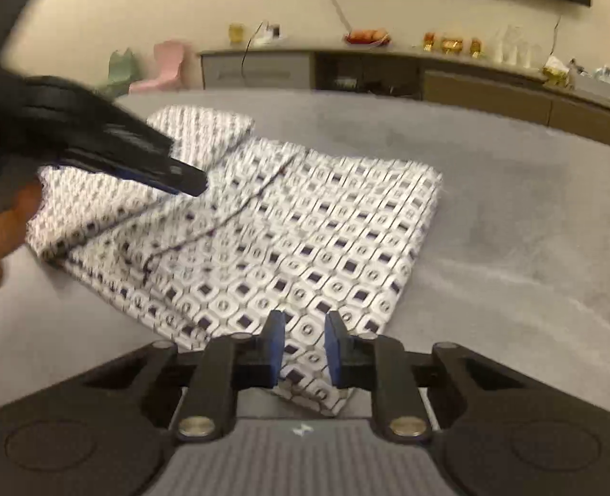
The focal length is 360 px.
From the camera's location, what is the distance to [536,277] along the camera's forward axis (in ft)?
0.770

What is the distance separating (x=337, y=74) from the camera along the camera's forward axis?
1.731m

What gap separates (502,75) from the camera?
1.283 metres

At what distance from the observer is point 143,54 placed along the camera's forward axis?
220.0 centimetres

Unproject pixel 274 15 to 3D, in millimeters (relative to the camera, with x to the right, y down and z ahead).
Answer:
(-180, -1349, 1776)

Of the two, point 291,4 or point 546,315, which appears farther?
point 291,4

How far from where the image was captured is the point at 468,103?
1379mm

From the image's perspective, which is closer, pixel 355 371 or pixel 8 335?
pixel 355 371

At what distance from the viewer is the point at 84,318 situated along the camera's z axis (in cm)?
21.0

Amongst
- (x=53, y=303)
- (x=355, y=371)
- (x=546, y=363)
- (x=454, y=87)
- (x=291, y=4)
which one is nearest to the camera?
(x=355, y=371)

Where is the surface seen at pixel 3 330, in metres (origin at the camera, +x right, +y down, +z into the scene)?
(-0.233, 0.064, 0.199)

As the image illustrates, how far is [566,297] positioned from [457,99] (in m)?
1.443

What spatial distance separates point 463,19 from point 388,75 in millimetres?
520

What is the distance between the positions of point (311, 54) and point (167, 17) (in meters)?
1.249

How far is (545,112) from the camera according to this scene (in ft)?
4.070

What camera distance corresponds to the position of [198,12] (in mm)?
1887

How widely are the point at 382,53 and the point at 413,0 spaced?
41.8 centimetres

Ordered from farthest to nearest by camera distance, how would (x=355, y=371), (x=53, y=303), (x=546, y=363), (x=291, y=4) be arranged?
(x=291, y=4) > (x=53, y=303) > (x=546, y=363) > (x=355, y=371)

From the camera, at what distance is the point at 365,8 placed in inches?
62.44

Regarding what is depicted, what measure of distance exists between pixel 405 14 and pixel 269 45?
0.733 m

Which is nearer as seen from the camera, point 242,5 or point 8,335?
point 8,335

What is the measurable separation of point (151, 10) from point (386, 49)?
1.685 m

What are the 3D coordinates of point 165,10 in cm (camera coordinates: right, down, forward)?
(-95.6, -161.8, 193.0)
